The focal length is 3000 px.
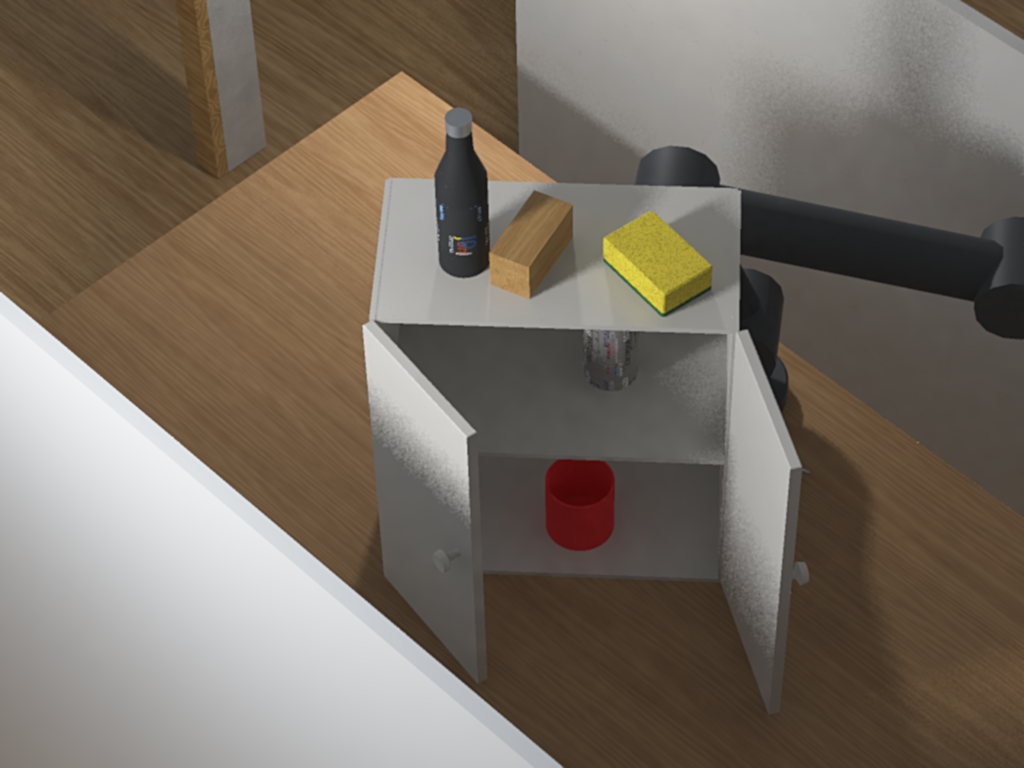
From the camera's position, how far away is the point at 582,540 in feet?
12.350

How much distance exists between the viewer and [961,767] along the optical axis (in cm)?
357.5

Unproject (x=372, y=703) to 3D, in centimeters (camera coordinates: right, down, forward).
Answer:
(-14.6, 33.4, 313.6)

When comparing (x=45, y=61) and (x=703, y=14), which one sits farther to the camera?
(x=45, y=61)

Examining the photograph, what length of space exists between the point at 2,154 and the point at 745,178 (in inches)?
60.27

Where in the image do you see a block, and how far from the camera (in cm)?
(531, 244), 339.8 cm

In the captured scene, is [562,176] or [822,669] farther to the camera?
[562,176]

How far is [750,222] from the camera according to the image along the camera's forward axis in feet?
12.018

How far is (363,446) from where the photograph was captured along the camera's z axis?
12.811 ft

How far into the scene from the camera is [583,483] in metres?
3.811

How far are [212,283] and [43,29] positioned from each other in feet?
4.861

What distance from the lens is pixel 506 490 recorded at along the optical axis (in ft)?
12.616

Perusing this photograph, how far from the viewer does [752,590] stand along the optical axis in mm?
3573

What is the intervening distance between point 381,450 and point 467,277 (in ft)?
0.824

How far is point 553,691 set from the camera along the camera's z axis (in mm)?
3655

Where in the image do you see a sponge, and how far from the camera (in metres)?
[657, 263], 3.396 metres

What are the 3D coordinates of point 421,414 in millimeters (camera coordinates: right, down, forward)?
(-102, 34, 3375)

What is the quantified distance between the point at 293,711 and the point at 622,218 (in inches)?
27.15

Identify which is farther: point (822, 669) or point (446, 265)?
point (822, 669)
